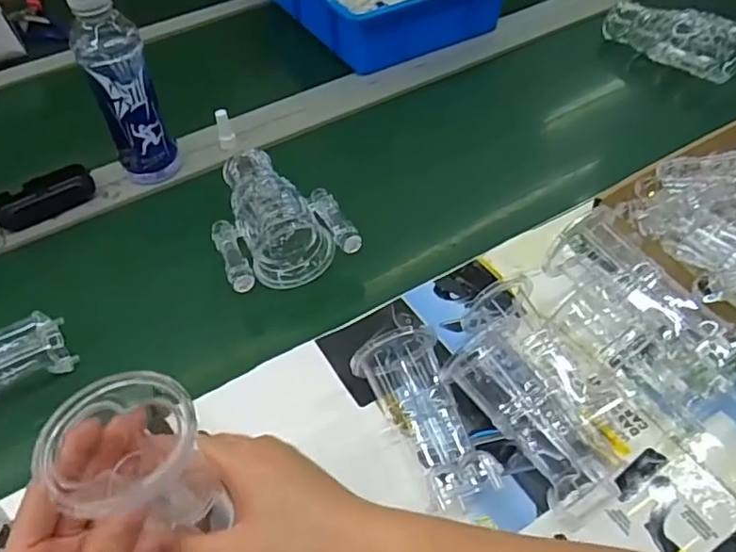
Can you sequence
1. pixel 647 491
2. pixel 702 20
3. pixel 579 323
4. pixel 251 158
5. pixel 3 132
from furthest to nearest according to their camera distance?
pixel 3 132, pixel 702 20, pixel 251 158, pixel 579 323, pixel 647 491

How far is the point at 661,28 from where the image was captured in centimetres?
81.6

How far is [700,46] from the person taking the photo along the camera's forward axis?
2.553 ft

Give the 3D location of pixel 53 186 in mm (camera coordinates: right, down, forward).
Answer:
(-362, -102, 666)

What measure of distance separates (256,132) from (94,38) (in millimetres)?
225

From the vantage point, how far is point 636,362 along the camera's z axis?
46.8cm

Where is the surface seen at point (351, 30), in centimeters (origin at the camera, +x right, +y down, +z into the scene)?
(-2.4, -33.4, 80.5)

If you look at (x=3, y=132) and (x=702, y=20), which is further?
(x=3, y=132)

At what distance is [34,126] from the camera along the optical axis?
3.041ft

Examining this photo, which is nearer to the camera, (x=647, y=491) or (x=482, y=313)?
(x=647, y=491)

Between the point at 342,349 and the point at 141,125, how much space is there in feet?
1.15

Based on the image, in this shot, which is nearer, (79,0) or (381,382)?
(381,382)

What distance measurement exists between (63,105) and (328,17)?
1.502 feet

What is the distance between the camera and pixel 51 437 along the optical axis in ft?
0.86

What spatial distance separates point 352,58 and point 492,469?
2.083 ft

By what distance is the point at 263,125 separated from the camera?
0.76 metres

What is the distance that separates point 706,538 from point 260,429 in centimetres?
34.2

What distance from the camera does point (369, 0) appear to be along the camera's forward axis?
37.82 inches

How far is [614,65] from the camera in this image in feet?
2.97

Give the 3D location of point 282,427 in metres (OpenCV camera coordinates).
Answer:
(-0.075, 0.132, 0.514)

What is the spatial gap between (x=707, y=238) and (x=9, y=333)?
61.2 cm

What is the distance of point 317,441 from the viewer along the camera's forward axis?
1.698ft

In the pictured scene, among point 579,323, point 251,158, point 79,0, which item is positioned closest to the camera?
point 579,323
